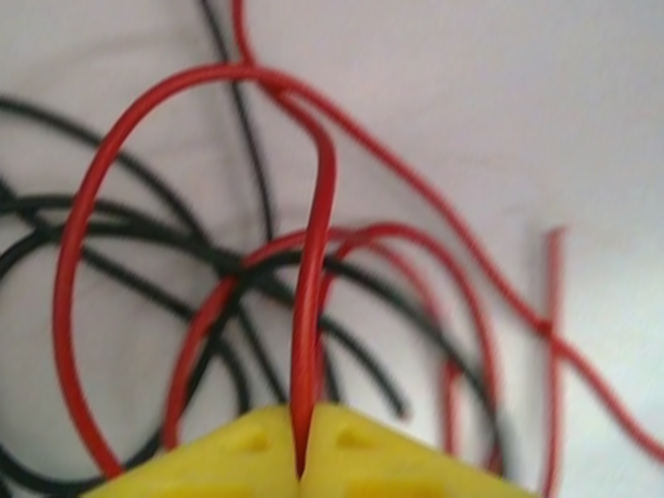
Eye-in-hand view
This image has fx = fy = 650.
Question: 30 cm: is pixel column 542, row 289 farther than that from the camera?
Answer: no

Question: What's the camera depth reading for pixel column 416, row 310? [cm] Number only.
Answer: 15.7

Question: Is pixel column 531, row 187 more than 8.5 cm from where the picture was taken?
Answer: yes

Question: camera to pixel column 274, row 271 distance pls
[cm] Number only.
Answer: 14.3

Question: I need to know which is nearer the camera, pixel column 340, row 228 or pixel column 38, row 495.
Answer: pixel column 38, row 495

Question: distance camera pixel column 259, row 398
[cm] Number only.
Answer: 14.6

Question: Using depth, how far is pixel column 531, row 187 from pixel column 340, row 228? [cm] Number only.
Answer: 5.6

